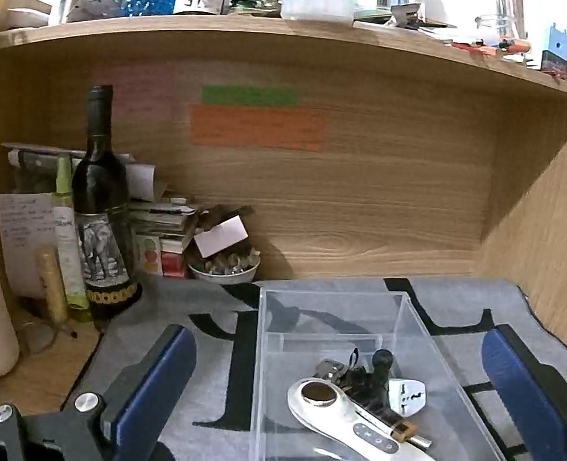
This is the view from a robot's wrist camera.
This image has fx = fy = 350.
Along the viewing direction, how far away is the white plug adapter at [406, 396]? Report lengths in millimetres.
267
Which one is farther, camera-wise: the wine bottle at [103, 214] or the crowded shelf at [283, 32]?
wine bottle
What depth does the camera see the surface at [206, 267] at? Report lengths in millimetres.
477
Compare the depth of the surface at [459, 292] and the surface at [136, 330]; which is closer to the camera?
surface at [136, 330]
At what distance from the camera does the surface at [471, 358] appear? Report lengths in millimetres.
358
